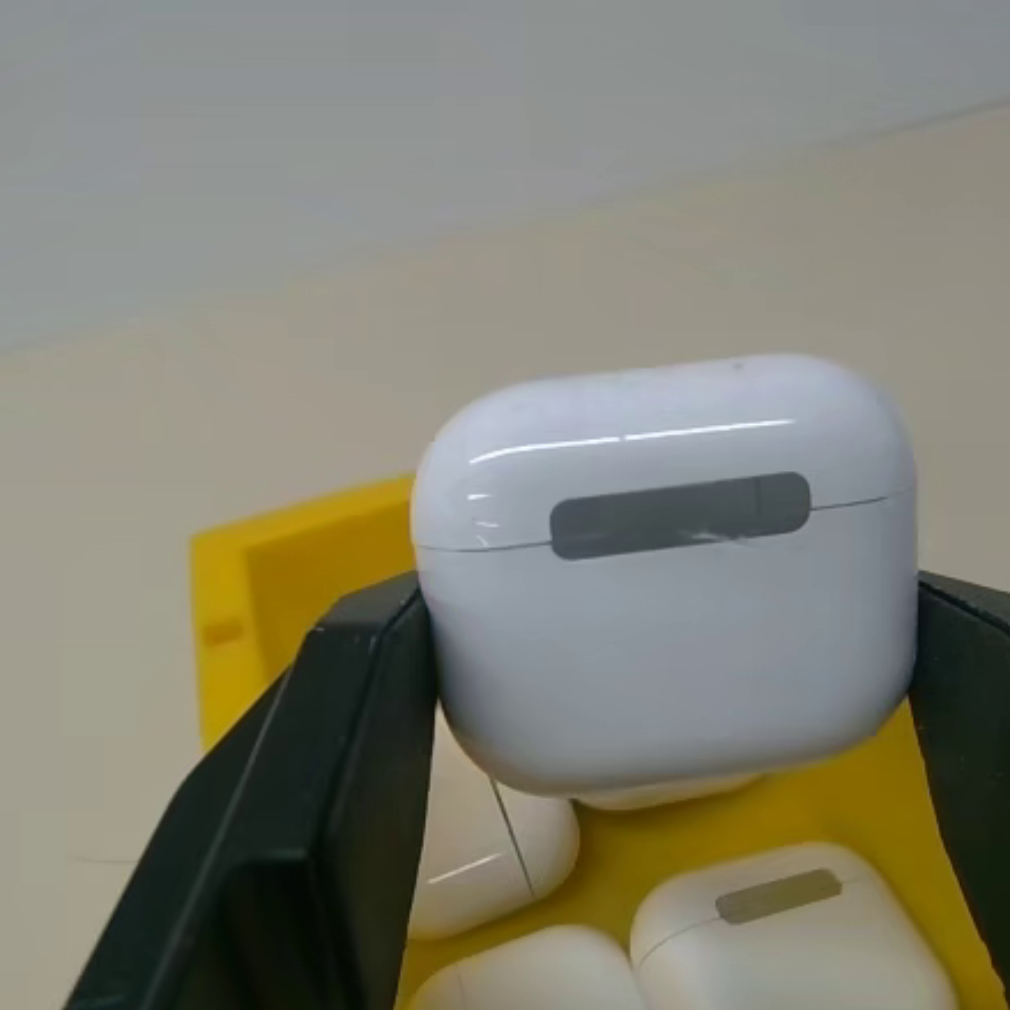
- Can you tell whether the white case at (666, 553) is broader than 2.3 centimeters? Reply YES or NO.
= YES
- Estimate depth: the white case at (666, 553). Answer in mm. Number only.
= 85
